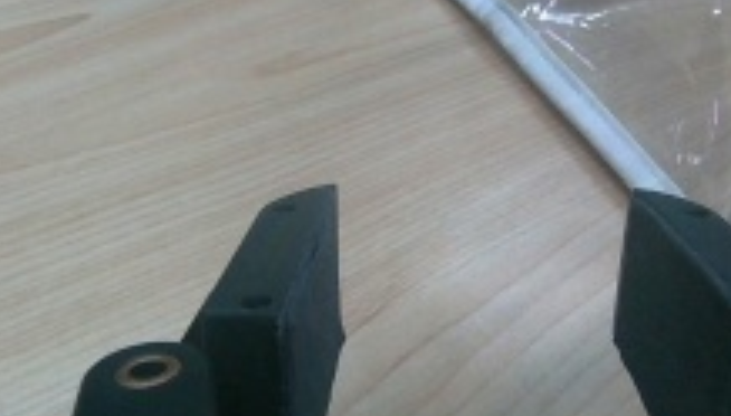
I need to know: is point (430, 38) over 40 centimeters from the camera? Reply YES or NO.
NO
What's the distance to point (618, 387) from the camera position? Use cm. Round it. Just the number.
16
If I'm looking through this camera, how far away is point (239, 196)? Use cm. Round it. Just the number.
20
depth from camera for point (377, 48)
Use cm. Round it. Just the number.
24
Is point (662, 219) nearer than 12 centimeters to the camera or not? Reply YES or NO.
YES
